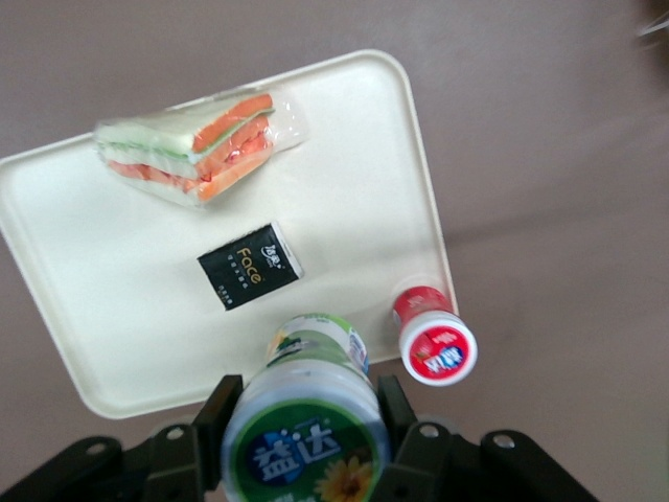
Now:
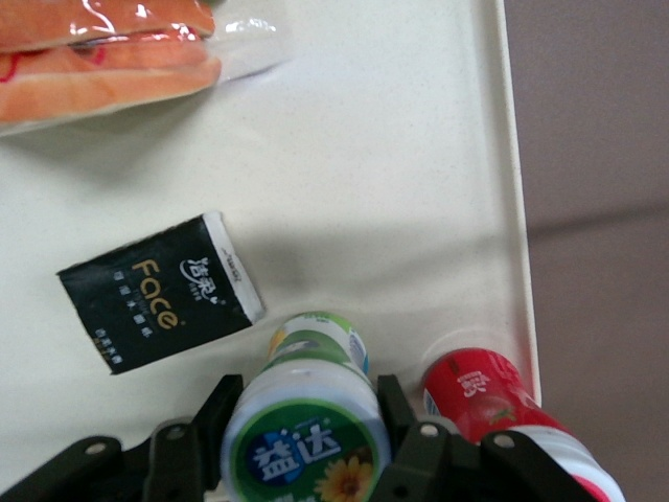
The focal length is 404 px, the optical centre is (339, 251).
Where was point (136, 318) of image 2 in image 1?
[239, 278]
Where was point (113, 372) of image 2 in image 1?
[227, 309]
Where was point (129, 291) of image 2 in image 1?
[235, 264]
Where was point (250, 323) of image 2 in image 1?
[297, 277]
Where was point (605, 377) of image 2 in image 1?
[495, 298]
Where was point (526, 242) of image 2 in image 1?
[439, 225]
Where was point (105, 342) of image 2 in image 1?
[223, 292]
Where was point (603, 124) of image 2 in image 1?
[476, 160]
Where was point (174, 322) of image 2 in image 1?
[259, 279]
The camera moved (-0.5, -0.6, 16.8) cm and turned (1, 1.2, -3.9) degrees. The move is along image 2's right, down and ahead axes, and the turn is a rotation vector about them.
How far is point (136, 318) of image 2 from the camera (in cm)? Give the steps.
In image 1: (239, 278)
Lens distortion: small
Corrected for the turn = (239, 278) rotated by (-1, -1.2, 3.9) degrees = (228, 278)
Shift in x = 228 - 136 = 92 px
Pixels from centre = 228 - 339 = -111 px
Depth = (focal length * move right - pixels from centre * move ahead) / shift = (404 * (-0.5) - (-111) * 16.8) / 92 = (-202 - (-1864.8)) / 92 = 1662.8 / 92 = 18.1 cm
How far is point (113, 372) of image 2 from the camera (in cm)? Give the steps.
In image 1: (227, 309)
Lens distortion: small
Corrected for the turn = (227, 309) rotated by (-1, -1.2, 3.9) degrees = (214, 308)
Shift in x = 214 - 113 = 101 px
Pixels from centre = 214 - 339 = -125 px
Depth = (focal length * move right - pixels from centre * move ahead) / shift = (404 * (-0.5) - (-125) * 16.8) / 101 = (-202 - (-2100)) / 101 = 1898 / 101 = 18.8 cm
